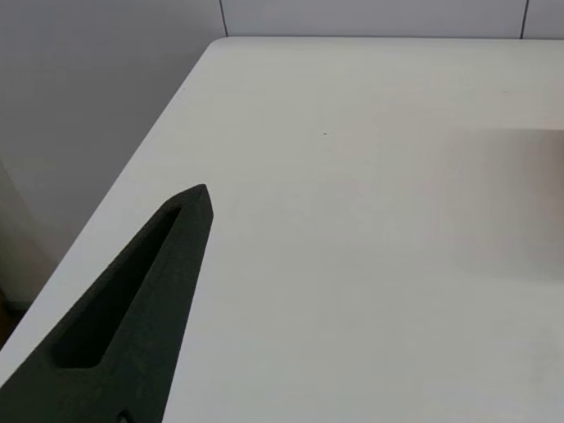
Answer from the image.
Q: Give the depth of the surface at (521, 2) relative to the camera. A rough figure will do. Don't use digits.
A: Sixty-five centimetres
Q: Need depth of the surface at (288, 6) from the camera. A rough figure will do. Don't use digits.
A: Seventy-one centimetres
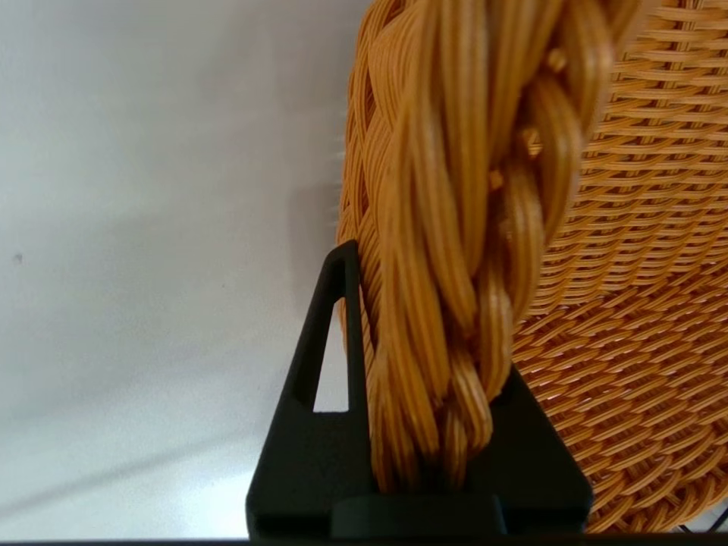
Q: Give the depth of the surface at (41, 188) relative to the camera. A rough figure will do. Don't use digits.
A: Twelve centimetres
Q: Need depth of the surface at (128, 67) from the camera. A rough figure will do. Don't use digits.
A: Eleven centimetres
